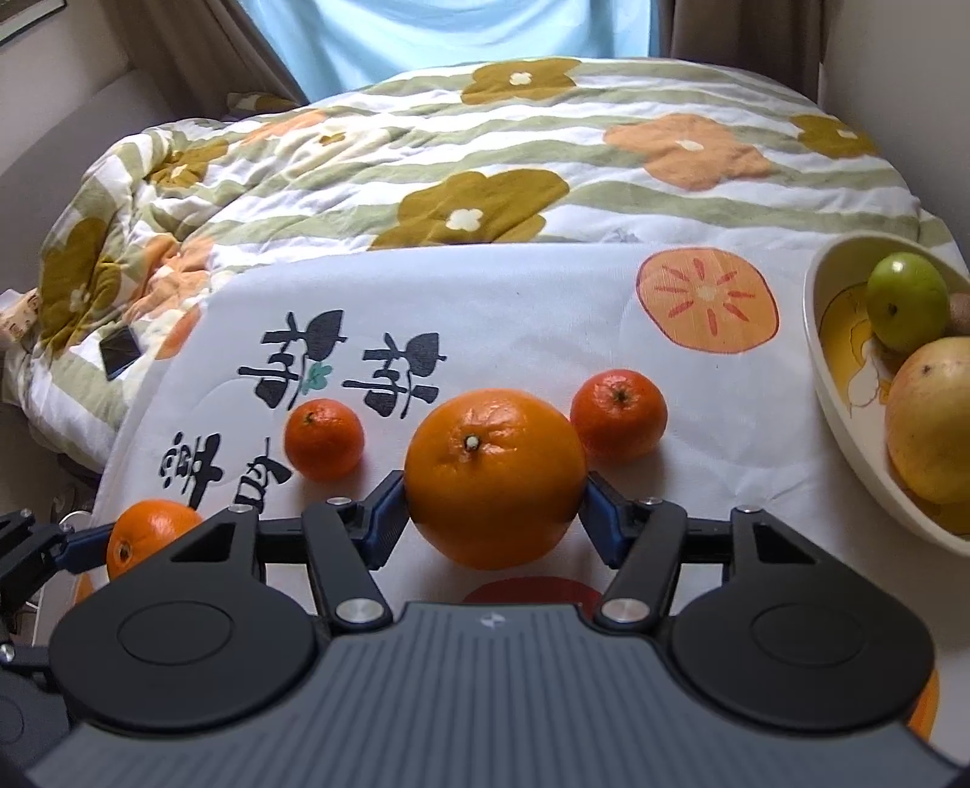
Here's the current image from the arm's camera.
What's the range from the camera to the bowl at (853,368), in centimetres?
~17.8 centimetres.
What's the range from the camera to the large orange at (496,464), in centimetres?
~11.3 centimetres.
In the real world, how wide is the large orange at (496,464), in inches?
~2.0 inches.
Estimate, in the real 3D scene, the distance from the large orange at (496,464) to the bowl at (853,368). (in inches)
~7.8 inches.
